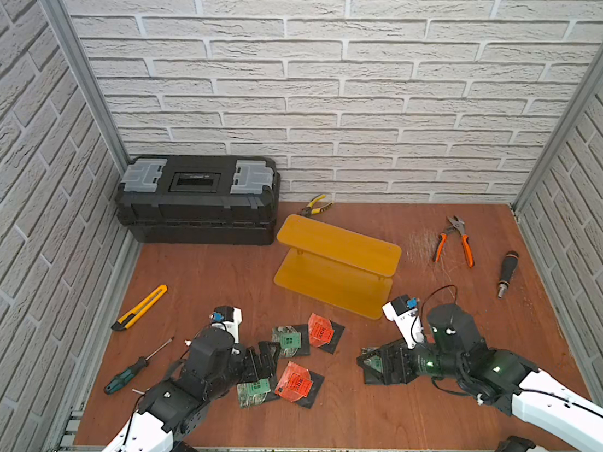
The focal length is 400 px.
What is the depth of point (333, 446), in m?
0.809
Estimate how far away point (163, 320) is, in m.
0.975
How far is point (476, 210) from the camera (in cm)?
123.2
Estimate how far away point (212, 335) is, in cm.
64.5
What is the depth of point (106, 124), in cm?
102.6
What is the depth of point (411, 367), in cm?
69.0
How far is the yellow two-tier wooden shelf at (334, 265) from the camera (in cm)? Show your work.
Real size ≈ 19.3 cm
Endpoints: (323, 300), (344, 230)
Size in pixels = √((344 - 323)² + (300 - 230)²) = 73 px
Distance = focal length · real size / size in pixels = 400 · 19.3 / 73 = 105.8 cm
